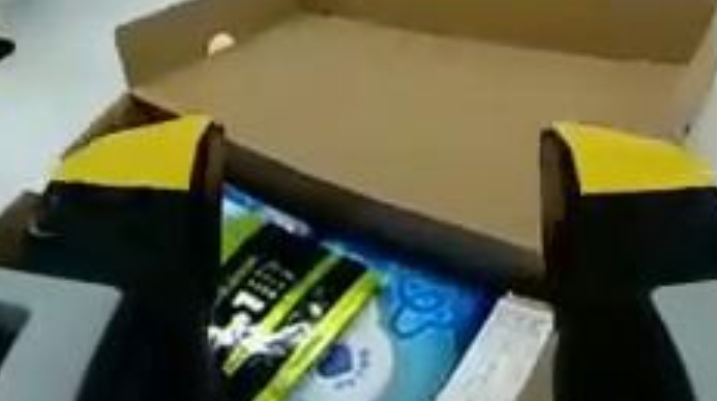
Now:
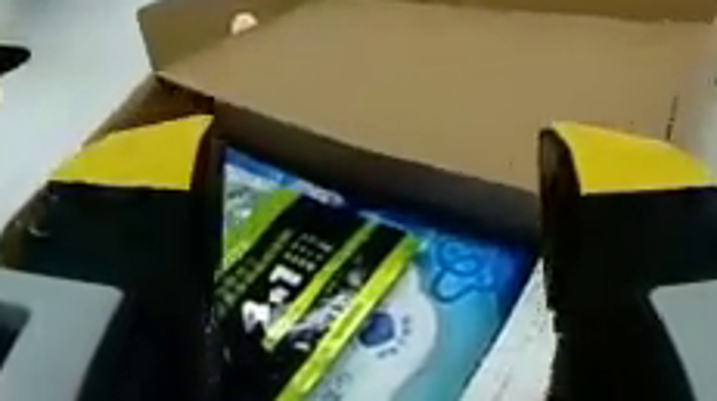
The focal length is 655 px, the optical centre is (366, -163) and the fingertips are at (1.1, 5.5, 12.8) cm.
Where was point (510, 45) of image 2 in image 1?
[484, 78]
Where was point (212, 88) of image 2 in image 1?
[186, 110]
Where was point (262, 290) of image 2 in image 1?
[225, 315]
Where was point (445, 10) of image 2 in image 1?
[422, 38]
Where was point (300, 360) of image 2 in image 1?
[258, 386]
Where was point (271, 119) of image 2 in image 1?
[242, 147]
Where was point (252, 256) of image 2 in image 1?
[219, 280]
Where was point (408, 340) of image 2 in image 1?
[365, 372]
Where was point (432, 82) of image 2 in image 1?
[404, 114]
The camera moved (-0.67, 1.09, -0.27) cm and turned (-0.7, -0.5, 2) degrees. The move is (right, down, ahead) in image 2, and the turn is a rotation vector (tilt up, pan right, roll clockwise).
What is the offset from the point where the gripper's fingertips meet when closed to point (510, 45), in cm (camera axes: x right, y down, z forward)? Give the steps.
In image 1: (484, 78)
Lens distortion: too large to triangulate
Depth by eye ≈ 32.6 cm
Right of the camera ≈ 7.6 cm
Down from the camera ≈ 10.9 cm
From the fingertips = (right, down, depth) - fingertips = (7.6, 10.9, 32.6) - (1.1, 5.5, 12.8) = (6.5, 5.4, 19.8) cm
Would closing now pinch that exact spot? no
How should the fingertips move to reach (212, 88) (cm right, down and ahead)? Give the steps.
In image 1: (186, 110)
Lens distortion: too large to triangulate
Depth by eye ≈ 32.4 cm
Right of the camera ≈ -8.2 cm
Down from the camera ≈ 13.4 cm
From the fingertips = (right, down, depth) - fingertips = (-8.2, 13.4, 32.4) - (1.1, 5.5, 12.8) = (-9.3, 7.9, 19.6) cm
Would closing now pinch that exact spot? no
